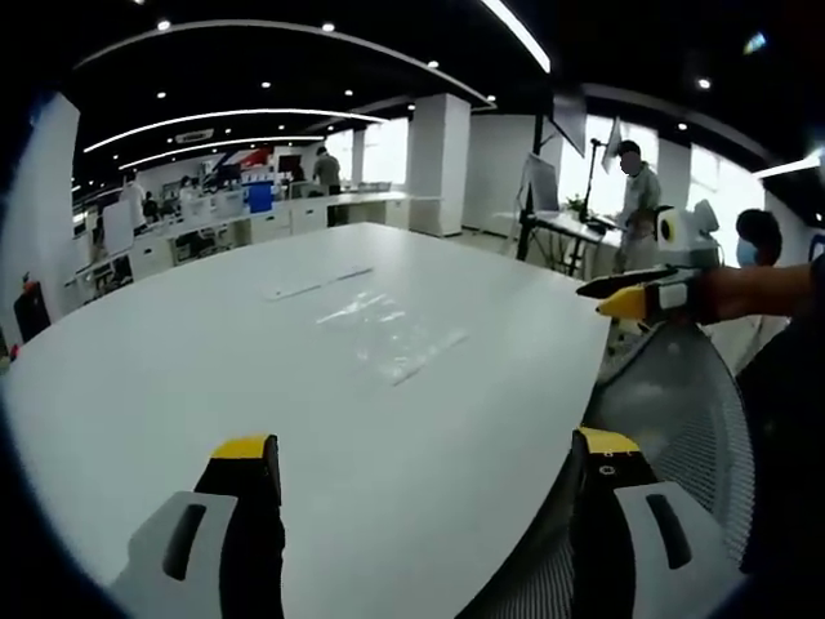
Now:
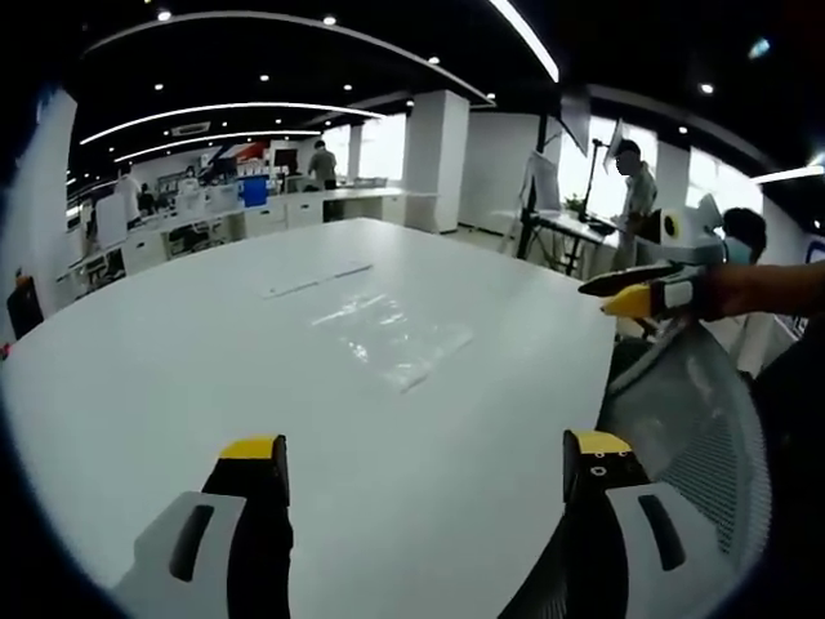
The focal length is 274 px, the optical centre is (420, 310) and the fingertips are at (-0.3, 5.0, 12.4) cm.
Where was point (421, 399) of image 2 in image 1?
[417, 398]
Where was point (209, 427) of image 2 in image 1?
[206, 428]
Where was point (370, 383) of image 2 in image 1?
[367, 382]
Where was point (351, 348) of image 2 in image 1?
[350, 349]
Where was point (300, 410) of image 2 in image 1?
[298, 410]
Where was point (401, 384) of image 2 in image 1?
[396, 380]
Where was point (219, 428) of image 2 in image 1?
[216, 429]
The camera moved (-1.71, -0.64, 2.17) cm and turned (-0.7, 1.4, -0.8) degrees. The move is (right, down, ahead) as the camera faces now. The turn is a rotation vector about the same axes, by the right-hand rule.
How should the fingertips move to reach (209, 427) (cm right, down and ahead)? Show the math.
Match in image 1: (206, 428)
Lens distortion: too large to triangulate
Depth ≈ 21.2 cm
Right of the camera ≈ -23.1 cm
Down from the camera ≈ 12.8 cm
From the fingertips = (right, down, depth) - fingertips = (-23.1, 12.8, 21.2) - (-0.3, 5.0, 12.4) = (-22.8, 7.8, 8.8) cm
Is that point where the fingertips would close? no
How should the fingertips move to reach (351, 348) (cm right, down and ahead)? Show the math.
Match in image 1: (350, 349)
Lens distortion: small
Corrected for the turn = (350, 349) rotated by (0.7, -1.4, 0.8) degrees = (342, 345)
Parallax in x = 342 - 351 = -9 px, too small to triangulate
Depth ≈ 37.3 cm
Right of the camera ≈ -9.7 cm
Down from the camera ≈ 5.3 cm
From the fingertips = (right, down, depth) - fingertips = (-9.7, 5.3, 37.3) - (-0.3, 5.0, 12.4) = (-9.4, 0.3, 24.9) cm
Is that point where the fingertips would close? no
